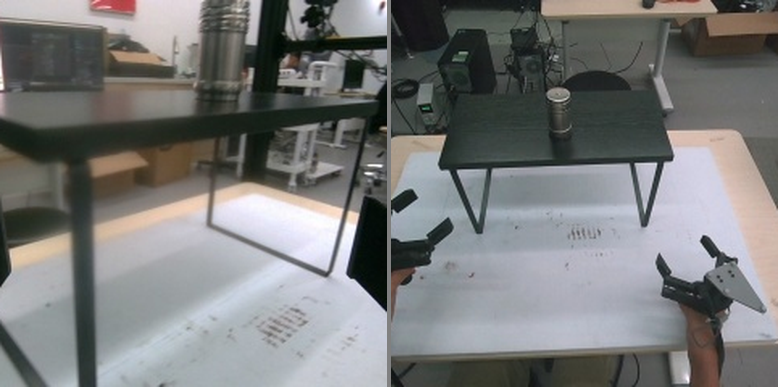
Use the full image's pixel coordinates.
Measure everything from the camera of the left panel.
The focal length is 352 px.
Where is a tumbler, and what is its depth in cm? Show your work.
Location: (222, 49)
Endpoints: (200, 48), (244, 51)
Size in the image = sqrt((244 - 200)^2 + (51 - 48)^2) = 44 px
Actual size ≈ 3.5 cm
Depth = focal length * actual size / size in the image = 352 * 3.5 / 44 = 28.0 cm
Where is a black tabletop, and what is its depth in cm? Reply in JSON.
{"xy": [123, 118], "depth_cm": 17.0}
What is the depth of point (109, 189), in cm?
258.5
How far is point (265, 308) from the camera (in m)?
0.381
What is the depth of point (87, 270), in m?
0.172
